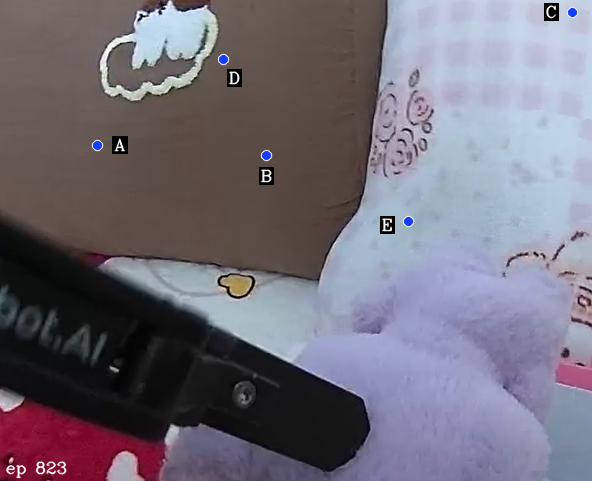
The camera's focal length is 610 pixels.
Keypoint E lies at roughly 41.4 cm from the camera.
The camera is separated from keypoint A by 58.0 cm.
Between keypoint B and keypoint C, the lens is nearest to keypoint C.
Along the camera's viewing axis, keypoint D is 48.7 cm out.
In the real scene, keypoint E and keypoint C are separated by 18.1 cm, point to point.
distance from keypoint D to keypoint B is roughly 8.8 cm
